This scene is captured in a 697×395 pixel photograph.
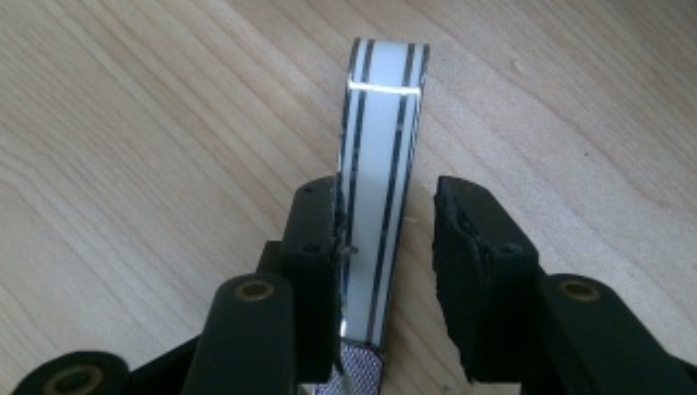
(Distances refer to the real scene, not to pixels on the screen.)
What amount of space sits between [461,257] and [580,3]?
80 millimetres

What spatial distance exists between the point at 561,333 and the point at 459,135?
6.7 cm

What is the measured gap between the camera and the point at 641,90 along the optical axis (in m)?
0.118

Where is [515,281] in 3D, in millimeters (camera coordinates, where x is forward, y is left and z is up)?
(73, -26, -13)

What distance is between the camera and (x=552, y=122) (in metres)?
0.119

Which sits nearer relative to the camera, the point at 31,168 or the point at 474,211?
the point at 474,211

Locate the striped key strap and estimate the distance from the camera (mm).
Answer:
[381, 181], 92 mm

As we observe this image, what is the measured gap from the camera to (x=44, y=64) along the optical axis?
0.126 meters

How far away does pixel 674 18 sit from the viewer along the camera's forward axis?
4.60 inches

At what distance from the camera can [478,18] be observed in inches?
4.71

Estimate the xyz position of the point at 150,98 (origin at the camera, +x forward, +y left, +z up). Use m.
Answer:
(0.125, 0.052, 0.026)

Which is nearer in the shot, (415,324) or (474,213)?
(474,213)

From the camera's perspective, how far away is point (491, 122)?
120 millimetres

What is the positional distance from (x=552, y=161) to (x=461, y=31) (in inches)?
1.60

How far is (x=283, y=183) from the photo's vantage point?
123 millimetres

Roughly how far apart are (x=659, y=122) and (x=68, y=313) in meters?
0.162

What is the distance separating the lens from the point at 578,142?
0.390 feet
